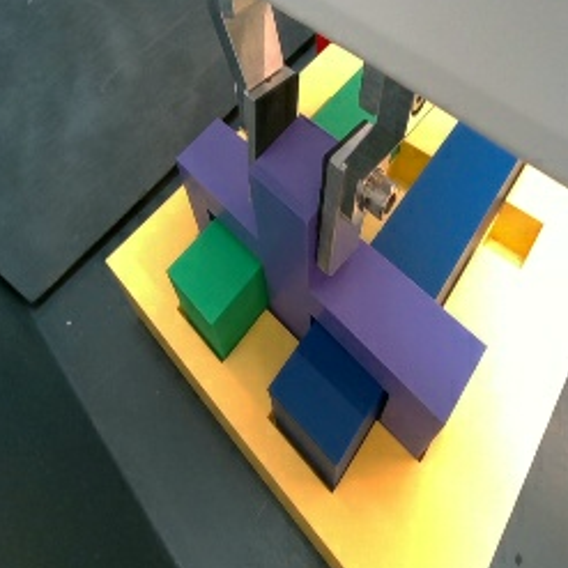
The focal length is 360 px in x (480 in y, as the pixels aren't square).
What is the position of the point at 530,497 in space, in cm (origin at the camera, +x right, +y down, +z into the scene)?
(13.4, 8.8, 19.5)

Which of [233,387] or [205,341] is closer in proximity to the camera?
[233,387]

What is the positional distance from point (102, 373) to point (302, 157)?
19.8 centimetres

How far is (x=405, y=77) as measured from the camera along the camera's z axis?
0.069m

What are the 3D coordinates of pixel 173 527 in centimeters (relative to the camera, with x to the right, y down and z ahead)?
(-6.4, 10.5, 20.4)

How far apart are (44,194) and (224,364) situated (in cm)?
20.4

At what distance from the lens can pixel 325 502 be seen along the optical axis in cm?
15.6

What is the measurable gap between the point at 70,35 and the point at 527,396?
36.8cm

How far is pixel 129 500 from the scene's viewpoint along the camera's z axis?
0.208 m

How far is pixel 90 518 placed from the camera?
0.174 meters

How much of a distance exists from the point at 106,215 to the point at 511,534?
0.328 meters

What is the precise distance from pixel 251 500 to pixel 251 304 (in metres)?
0.088

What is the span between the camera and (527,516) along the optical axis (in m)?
0.192

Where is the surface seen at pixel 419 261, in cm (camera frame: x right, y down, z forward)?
(6.5, -0.8, 17.2)

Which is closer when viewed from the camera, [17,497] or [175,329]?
[17,497]

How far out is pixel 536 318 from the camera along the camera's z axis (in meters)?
0.185

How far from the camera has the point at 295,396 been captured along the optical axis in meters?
0.150

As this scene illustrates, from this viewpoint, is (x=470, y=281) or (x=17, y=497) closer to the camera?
(x=17, y=497)

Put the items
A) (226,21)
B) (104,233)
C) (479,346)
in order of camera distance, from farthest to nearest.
1. (104,233)
2. (479,346)
3. (226,21)

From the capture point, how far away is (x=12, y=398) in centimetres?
19.3

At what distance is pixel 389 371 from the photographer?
5.34 inches

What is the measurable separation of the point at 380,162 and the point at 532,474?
0.591 feet

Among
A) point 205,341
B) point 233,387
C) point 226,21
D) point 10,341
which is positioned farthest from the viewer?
point 10,341
